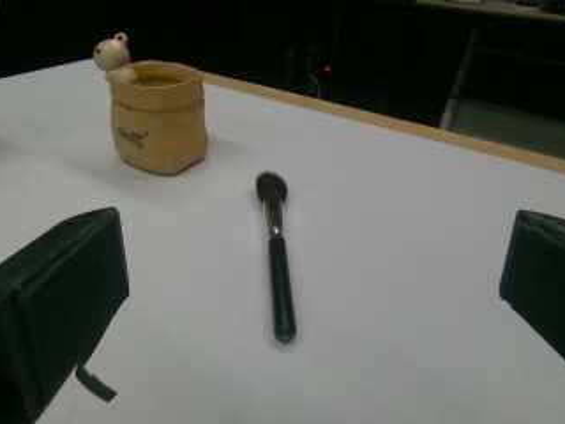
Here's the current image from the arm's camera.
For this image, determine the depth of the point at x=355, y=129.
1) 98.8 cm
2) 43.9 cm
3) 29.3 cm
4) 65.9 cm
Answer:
2
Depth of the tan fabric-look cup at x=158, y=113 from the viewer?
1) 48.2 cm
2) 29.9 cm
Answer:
2
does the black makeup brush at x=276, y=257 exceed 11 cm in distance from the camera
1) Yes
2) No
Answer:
1
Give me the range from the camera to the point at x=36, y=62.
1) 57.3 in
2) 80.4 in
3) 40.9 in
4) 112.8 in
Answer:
3
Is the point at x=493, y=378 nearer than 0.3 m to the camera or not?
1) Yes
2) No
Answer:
1
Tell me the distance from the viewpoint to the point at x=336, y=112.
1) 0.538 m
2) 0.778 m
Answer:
1
